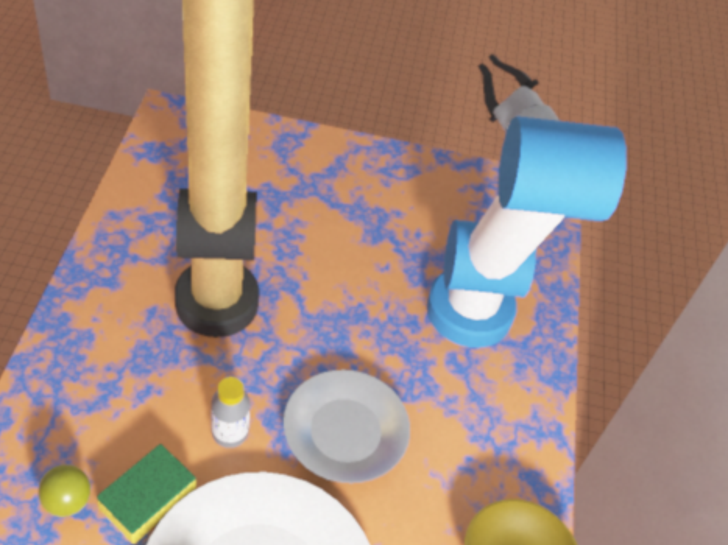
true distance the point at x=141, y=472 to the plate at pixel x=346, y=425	10.2 inches.
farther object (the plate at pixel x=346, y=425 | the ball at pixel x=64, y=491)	The plate.
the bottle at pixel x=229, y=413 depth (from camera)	41.8 inches.
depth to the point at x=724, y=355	58.4 inches.
